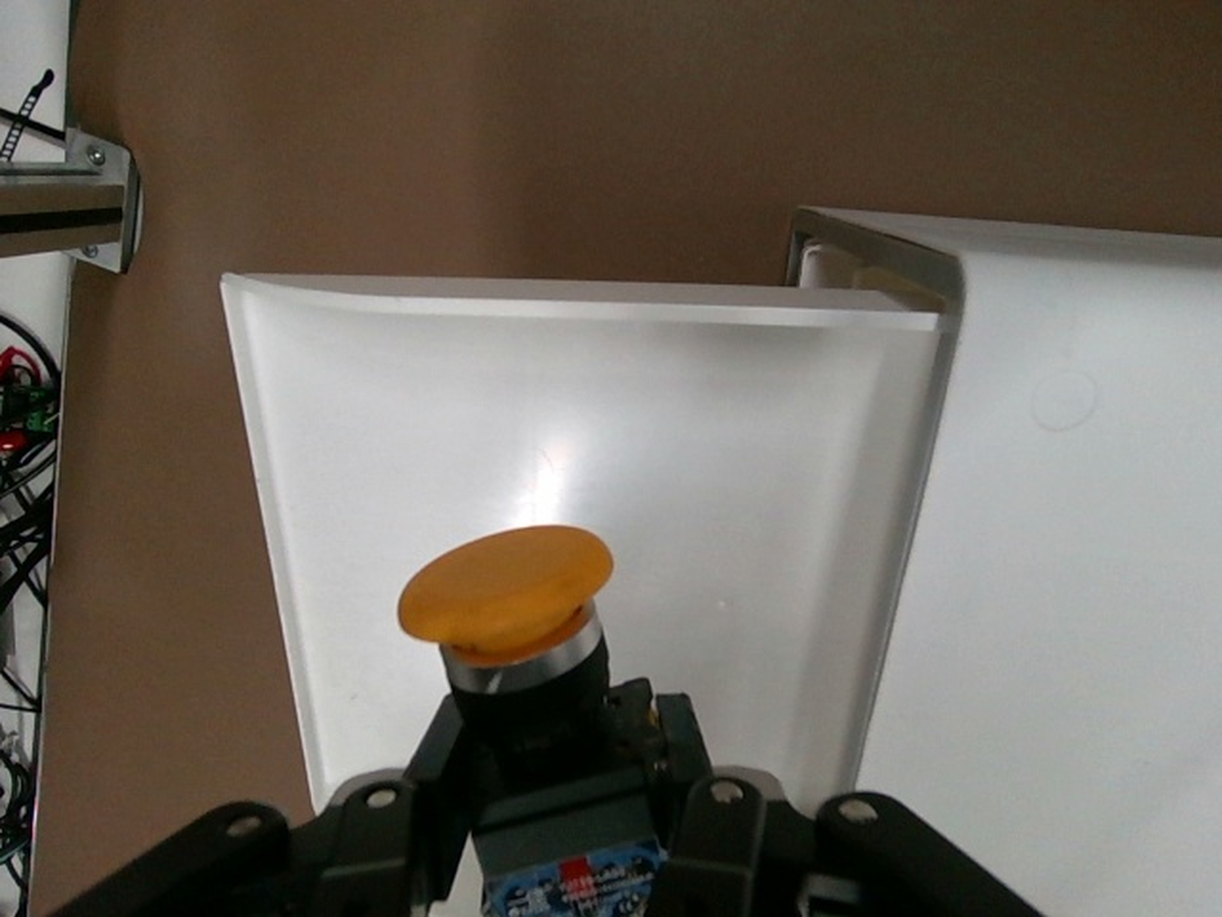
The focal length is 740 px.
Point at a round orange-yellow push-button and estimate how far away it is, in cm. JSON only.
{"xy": [506, 591], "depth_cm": 12.7}
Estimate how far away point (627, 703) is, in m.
0.145
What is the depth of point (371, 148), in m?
0.442
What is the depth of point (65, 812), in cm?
67.7
